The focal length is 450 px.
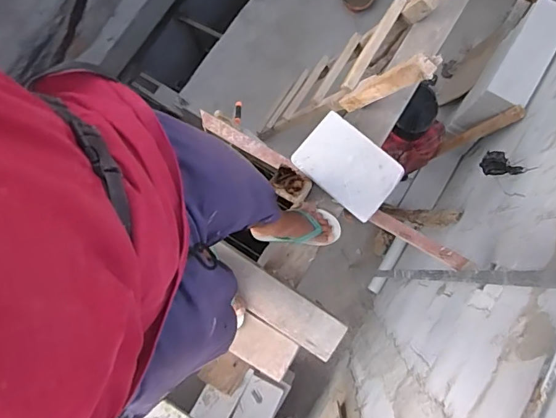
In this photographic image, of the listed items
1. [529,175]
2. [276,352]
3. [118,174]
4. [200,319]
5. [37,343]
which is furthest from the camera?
[529,175]

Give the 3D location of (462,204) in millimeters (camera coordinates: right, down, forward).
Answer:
(922, -22, 2167)

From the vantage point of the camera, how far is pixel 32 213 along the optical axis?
28.3 centimetres

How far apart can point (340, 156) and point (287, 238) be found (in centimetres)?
28.6

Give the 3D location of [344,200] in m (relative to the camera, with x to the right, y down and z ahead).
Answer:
(0.199, -0.030, 1.328)

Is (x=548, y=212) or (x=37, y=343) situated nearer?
(x=37, y=343)

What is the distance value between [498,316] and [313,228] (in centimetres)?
55.9

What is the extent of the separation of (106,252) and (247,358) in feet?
3.46

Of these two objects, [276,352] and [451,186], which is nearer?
[276,352]

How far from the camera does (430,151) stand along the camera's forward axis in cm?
198.0

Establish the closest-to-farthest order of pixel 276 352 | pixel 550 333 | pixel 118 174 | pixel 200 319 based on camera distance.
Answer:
pixel 118 174, pixel 200 319, pixel 550 333, pixel 276 352

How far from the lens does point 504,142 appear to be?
198.9 cm

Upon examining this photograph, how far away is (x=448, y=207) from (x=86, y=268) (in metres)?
2.19

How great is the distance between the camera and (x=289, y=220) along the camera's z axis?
1.33 meters

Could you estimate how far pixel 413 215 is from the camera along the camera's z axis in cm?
246.8

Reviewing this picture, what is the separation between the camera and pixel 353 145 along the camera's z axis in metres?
1.31

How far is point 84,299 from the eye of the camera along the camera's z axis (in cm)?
29.7

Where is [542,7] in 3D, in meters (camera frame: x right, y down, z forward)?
(1.330, -1.014, 2.049)

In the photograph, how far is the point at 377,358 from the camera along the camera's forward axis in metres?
2.11

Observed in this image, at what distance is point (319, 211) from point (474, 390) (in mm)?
625

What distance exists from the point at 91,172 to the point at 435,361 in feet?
4.30

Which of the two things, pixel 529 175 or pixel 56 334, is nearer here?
pixel 56 334

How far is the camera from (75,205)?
33.8cm
